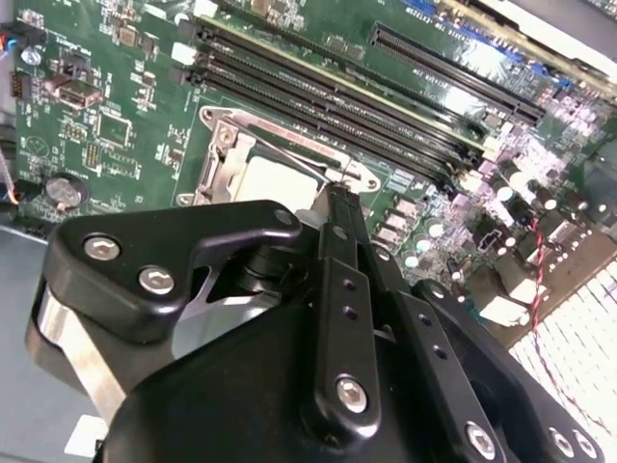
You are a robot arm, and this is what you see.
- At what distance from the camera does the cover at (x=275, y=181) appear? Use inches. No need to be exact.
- 8 inches
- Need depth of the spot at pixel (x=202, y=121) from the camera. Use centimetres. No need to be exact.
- 20 centimetres
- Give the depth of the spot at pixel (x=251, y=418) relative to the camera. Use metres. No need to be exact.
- 0.06 metres
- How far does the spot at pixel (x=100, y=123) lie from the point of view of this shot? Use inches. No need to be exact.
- 8 inches
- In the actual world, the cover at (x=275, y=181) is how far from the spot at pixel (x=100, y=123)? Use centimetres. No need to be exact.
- 10 centimetres
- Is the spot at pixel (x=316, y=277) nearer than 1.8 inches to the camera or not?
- no
